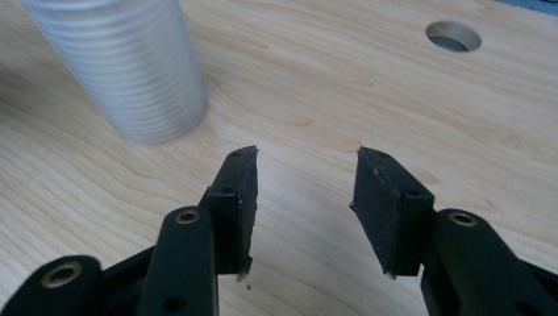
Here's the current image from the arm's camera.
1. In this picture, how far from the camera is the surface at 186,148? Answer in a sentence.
The surface at 186,148 is at a depth of 19.6 centimeters.
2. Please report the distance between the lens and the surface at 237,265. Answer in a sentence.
The surface at 237,265 has a depth from the camera of 8.1 centimeters.
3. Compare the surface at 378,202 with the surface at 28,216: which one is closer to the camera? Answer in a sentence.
Between the surface at 378,202 and the surface at 28,216, the one that comes first in depth is the surface at 378,202.
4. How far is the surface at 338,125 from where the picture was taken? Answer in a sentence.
The surface at 338,125 is at a depth of 20.6 centimeters.
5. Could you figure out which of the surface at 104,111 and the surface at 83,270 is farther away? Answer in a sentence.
As for the surface at 104,111 and the surface at 83,270, the farther away is the surface at 104,111.
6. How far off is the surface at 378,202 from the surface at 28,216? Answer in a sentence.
The estimated distance from the surface at 378,202 to the surface at 28,216 is 19.7 centimeters.
